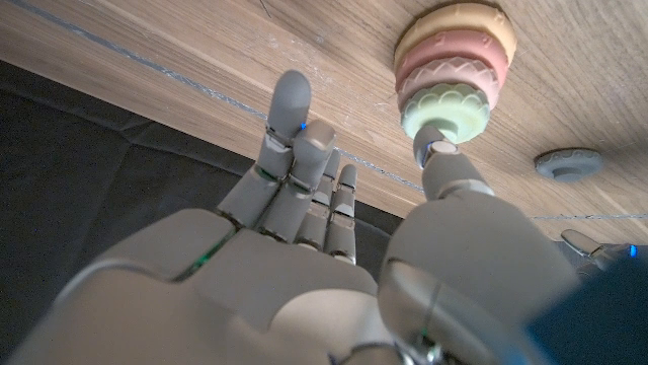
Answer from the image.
The spot at pixel (560, 126) sits 248 millimetres from the camera.
Of the two, the spot at pixel (233, 185) and the pale green top disk at pixel (446, 106), the one nearest the camera is the pale green top disk at pixel (446, 106).
From the camera's viewpoint, the closer of the spot at pixel (305, 59) and the spot at pixel (112, 187) is the spot at pixel (305, 59).
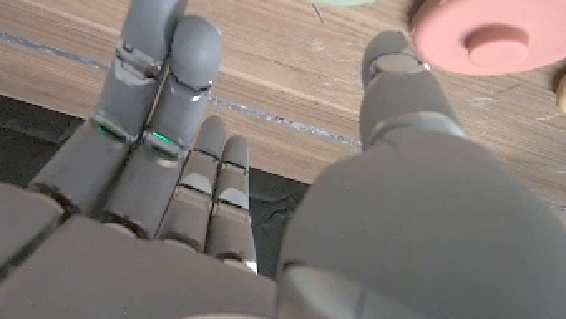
The spot at pixel (276, 42) sits 287 millimetres from the camera.
Of the two, the spot at pixel (334, 44) and the spot at pixel (505, 67), the one nearest the camera is the spot at pixel (505, 67).
From the camera's viewpoint, the closer of the spot at pixel (452, 30) and the spot at pixel (307, 171) is the spot at pixel (452, 30).
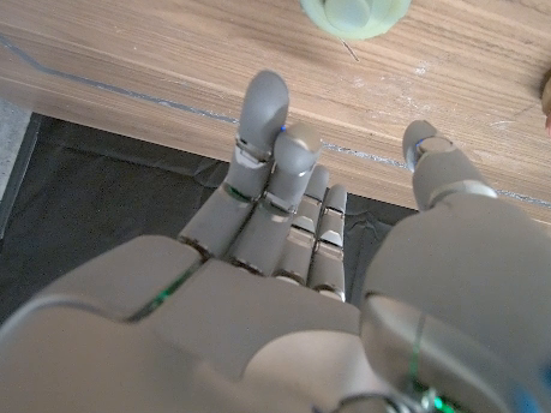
The green disk at pixel (354, 11) sits 138 millimetres from the camera.
Of the two, the spot at pixel (144, 46) and the spot at pixel (231, 24), the one nearest the camera is the spot at pixel (231, 24).
From the camera's viewpoint, the closer of the spot at pixel (163, 25) and the spot at pixel (123, 89) is the spot at pixel (163, 25).
